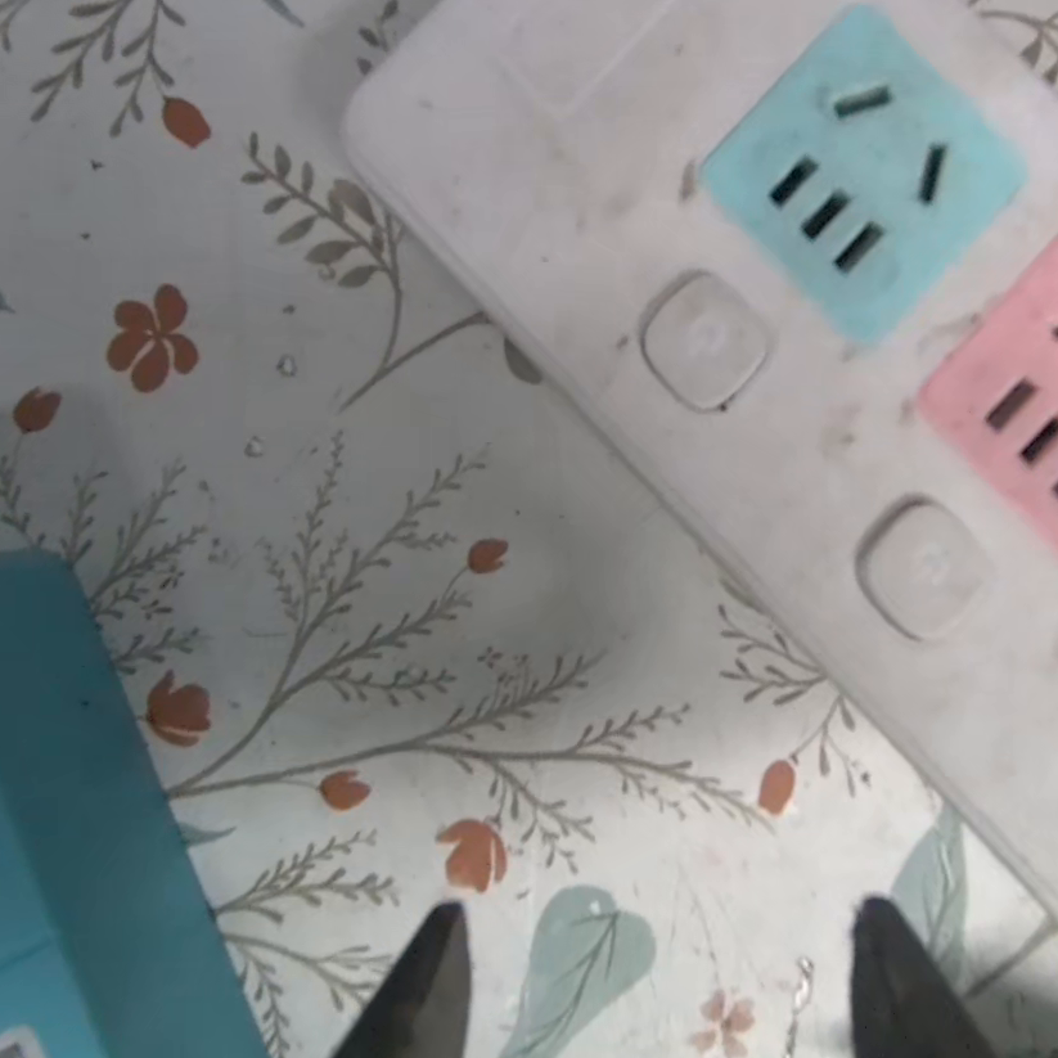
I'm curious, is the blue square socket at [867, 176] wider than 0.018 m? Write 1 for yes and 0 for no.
1
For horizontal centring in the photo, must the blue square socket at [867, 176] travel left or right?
left
